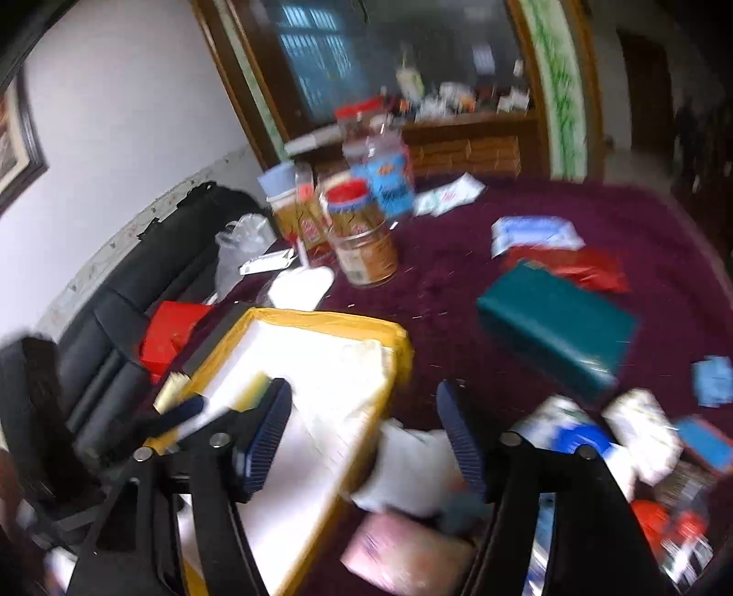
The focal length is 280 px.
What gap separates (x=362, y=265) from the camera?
36.5 centimetres

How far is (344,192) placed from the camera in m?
0.324

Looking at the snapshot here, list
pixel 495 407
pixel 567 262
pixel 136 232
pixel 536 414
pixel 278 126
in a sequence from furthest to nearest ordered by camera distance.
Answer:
pixel 278 126, pixel 136 232, pixel 567 262, pixel 495 407, pixel 536 414

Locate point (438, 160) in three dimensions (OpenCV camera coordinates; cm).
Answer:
(30.6, -61.6, 102.7)

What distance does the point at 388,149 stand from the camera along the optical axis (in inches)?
16.37

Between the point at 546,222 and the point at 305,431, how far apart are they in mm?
436

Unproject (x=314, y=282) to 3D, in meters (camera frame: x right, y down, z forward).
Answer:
(-0.080, -0.041, 0.436)

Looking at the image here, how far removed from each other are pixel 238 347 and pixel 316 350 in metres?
0.122

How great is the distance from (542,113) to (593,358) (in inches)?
42.75

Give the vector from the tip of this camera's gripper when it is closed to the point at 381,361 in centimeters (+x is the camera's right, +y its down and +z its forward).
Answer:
(1.5, 1.3, 13.1)

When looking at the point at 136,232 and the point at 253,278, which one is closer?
the point at 253,278

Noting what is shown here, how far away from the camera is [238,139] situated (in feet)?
4.692

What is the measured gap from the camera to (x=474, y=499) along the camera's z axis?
0.141 metres

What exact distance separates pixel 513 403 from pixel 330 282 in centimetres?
30.7

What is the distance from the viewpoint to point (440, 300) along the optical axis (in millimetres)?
329

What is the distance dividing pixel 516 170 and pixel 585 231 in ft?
2.585

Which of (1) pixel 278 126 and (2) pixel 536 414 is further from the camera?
(1) pixel 278 126

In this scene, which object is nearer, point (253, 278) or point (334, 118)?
point (253, 278)

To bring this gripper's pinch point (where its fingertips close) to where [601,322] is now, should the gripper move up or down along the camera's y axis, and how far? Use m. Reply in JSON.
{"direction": "up", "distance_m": 0.025}

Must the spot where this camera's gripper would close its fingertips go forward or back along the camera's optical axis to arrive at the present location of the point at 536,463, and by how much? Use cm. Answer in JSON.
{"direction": "back", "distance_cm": 7.0}

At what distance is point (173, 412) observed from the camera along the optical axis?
0.539 feet

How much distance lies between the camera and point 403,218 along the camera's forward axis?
0.492 meters

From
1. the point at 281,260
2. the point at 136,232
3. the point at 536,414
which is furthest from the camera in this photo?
the point at 136,232

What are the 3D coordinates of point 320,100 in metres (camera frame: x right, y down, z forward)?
(-0.245, -1.154, 1.239)

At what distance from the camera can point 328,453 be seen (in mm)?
228

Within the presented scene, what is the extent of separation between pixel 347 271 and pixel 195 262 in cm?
108.5

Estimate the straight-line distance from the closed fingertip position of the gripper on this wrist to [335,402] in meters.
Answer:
0.131
